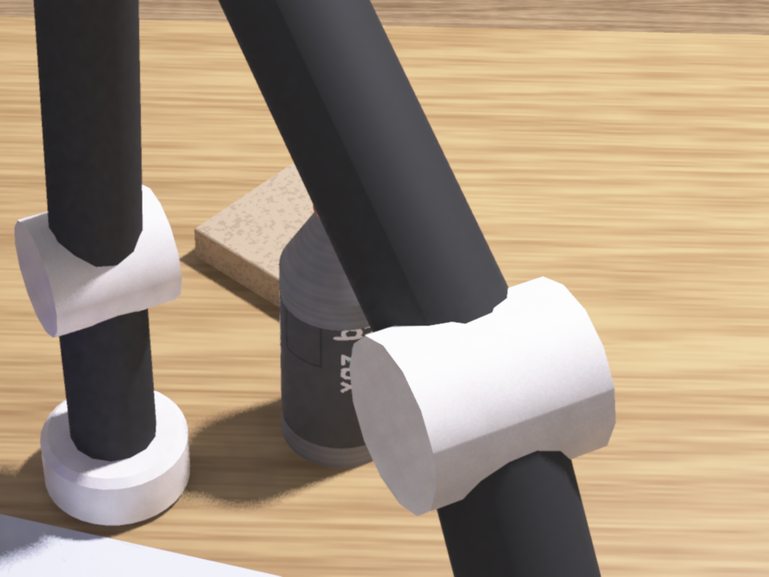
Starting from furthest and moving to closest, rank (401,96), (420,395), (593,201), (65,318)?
1. (593,201)
2. (65,318)
3. (401,96)
4. (420,395)

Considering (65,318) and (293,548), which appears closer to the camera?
(65,318)

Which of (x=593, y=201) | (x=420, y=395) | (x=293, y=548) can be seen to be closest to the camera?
(x=420, y=395)

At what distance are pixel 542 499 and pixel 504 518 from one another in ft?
0.043

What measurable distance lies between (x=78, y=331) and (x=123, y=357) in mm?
27

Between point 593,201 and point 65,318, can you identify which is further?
point 593,201

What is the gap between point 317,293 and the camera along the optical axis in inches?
40.33

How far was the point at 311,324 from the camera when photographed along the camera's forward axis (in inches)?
40.81

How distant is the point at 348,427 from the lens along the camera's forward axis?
1.081m

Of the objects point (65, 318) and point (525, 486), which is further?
point (65, 318)

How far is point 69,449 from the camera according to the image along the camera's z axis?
105.9 cm

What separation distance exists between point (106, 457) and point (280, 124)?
428mm

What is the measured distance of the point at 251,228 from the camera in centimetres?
121.3

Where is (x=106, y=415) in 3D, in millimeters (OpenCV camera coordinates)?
(-139, 64, 1031)

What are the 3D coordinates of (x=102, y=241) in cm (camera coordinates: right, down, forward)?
(-13.0, -2.2, 95.2)

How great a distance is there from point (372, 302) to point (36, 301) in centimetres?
38.9

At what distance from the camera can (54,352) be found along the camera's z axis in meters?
1.163

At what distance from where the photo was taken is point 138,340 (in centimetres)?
101.0

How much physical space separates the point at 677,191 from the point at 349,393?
318 mm

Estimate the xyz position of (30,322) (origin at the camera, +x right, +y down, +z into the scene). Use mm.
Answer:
(-203, 20, 1181)

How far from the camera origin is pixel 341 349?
1.043 metres

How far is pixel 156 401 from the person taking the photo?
3.564 feet

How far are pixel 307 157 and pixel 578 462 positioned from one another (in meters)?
0.492
